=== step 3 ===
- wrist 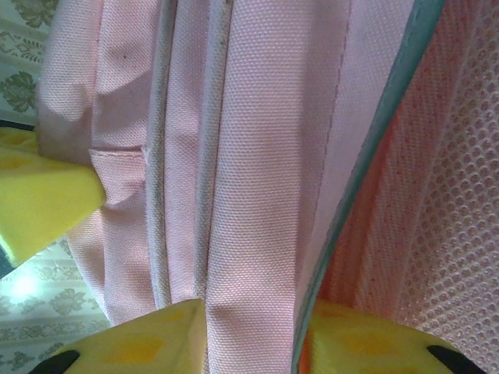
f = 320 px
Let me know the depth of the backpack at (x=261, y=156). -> It's about 81 mm away.
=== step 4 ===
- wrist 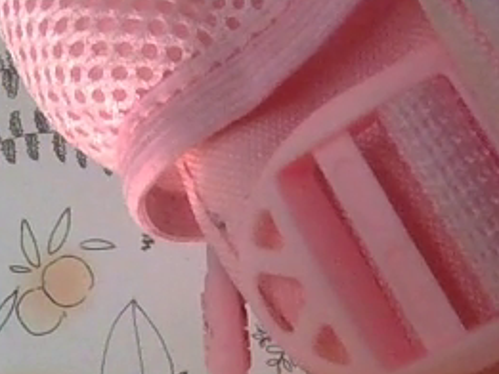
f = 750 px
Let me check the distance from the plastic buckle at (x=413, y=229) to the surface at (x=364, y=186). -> Close to 7 mm.
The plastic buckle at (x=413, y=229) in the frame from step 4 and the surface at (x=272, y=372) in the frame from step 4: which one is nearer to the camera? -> The plastic buckle at (x=413, y=229) in the frame from step 4, I think.
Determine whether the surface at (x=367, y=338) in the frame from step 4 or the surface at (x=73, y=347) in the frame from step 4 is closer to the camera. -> That's the surface at (x=367, y=338) in the frame from step 4.
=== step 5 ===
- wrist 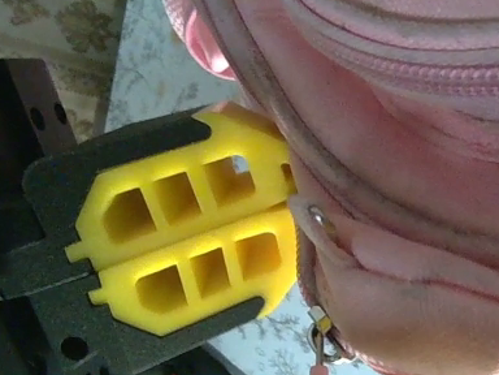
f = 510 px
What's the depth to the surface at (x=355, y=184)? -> I'd estimate 99 mm.
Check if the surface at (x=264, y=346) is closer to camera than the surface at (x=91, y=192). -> no
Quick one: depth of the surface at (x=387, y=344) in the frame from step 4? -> Approximately 83 mm.
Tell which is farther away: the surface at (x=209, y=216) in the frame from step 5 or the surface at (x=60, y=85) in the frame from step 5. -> The surface at (x=60, y=85) in the frame from step 5, it's more distant.
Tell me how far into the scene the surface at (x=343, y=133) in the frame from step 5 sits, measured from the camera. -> I'd say 101 mm.
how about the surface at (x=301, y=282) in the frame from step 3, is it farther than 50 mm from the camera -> yes
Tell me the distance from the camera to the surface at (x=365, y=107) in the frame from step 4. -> The camera is 83 mm from the surface at (x=365, y=107) in the frame from step 4.
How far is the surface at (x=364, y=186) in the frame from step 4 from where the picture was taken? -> Depth: 83 mm.
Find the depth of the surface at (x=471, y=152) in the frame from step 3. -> 80 mm or so.
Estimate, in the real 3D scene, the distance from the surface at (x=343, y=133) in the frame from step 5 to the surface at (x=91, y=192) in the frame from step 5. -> That's roughly 54 mm.
